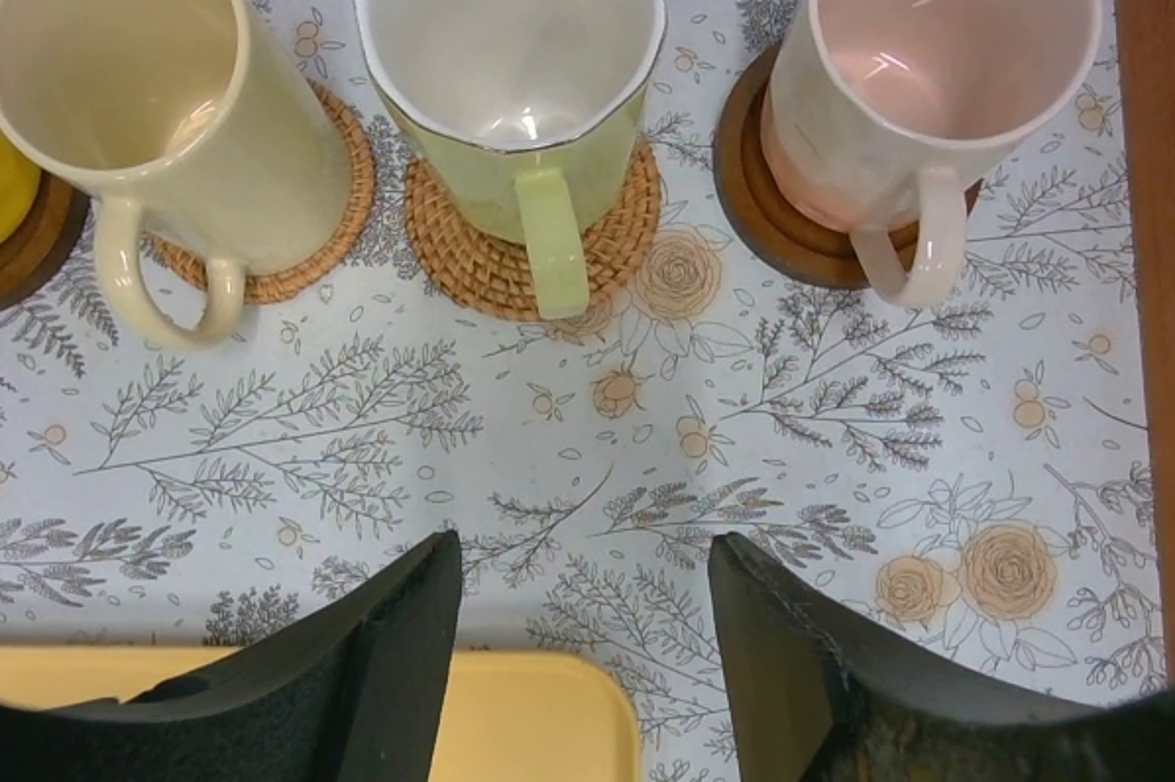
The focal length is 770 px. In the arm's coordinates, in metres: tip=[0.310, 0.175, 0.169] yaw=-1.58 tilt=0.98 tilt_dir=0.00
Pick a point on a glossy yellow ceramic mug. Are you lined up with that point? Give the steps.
Glossy yellow ceramic mug: at (146, 89)
Where the gripper would land if lowered vertically: (598, 544)
Error right in the image ≈ -0.165 m
Error up in the image ≈ 0.168 m
Image right, in the arm's axes = (cos(yaw), sin(yaw)) = (cos(-1.58), sin(-1.58)) = (-0.009, -1.000)
Image up, in the arm's axes = (-sin(yaw), cos(yaw)) = (1.000, -0.009)
Move = error right × image right + error up × image up = -0.165 × (-0.009, -1.000) + 0.168 × (1.000, -0.009) = (0.169, 0.163) m
New position = tip + move = (0.310, 0.175) + (0.169, 0.163) = (0.479, 0.338) m
Length of the move = √(0.169² + 0.163²) = 0.235 m
Lined up (within 0.02 m)? 0.235 ≥ 0.02, so no
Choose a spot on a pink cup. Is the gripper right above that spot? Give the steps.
Pink cup: at (910, 83)
Where the gripper would land if lowered vertically: (598, 544)
Error right in the image ≈ 0.128 m
Error up in the image ≈ 0.184 m
Image right, in the arm's axes = (cos(yaw), sin(yaw)) = (cos(-1.58), sin(-1.58)) = (-0.009, -1.000)
Image up, in the arm's axes = (-sin(yaw), cos(yaw)) = (1.000, -0.009)
Move = error right × image right + error up × image up = 0.128 × (-0.009, -1.000) + 0.184 × (1.000, -0.009) = (0.183, -0.130) m
New position = tip + move = (0.310, 0.175) + (0.183, -0.130) = (0.493, 0.045) m
Length of the move = √(0.183² + (-0.130)²) = 0.224 m
Lined up (within 0.02 m)? 0.224 ≥ 0.02, so no
